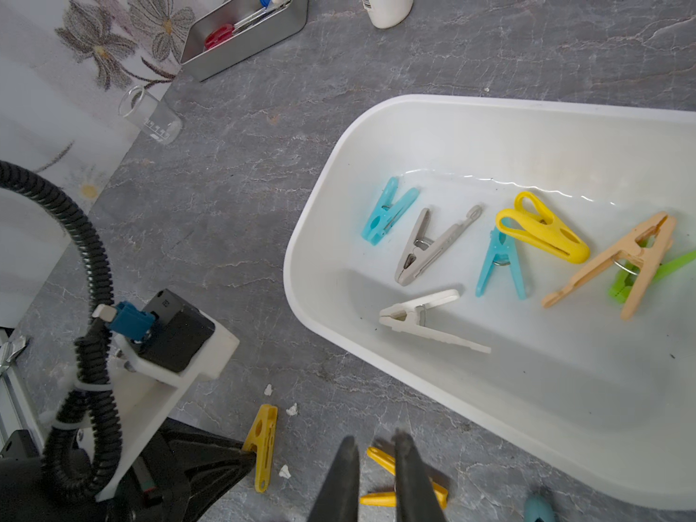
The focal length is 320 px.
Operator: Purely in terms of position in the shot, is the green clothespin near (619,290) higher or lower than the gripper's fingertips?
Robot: higher
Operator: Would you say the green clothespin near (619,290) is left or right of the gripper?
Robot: right
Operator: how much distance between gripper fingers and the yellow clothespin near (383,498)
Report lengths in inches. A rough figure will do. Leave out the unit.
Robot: 5
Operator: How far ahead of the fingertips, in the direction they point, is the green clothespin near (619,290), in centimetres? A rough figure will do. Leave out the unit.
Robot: 10
